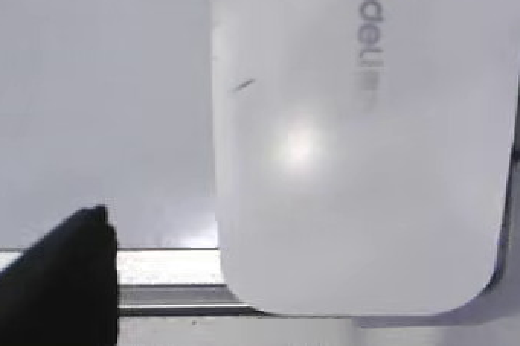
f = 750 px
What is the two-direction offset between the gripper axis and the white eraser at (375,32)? right 0.009 metres and up 0.025 metres
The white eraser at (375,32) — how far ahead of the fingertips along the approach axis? 0.034 metres
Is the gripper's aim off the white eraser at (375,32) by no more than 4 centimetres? yes
